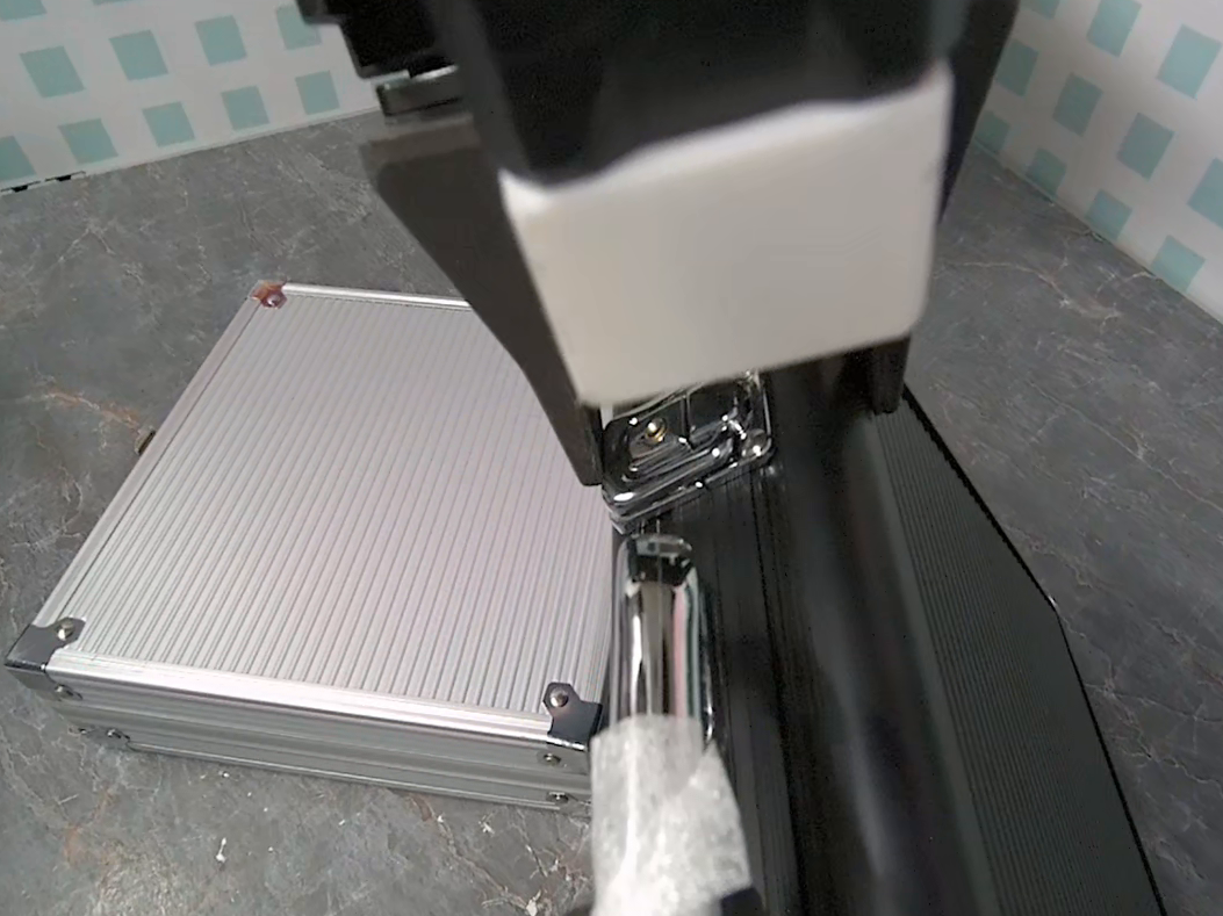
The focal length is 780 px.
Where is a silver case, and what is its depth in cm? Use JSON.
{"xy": [329, 599], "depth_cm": 28.3}
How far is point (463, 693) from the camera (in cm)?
26.3
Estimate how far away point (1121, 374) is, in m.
0.445
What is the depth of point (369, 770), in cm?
29.0
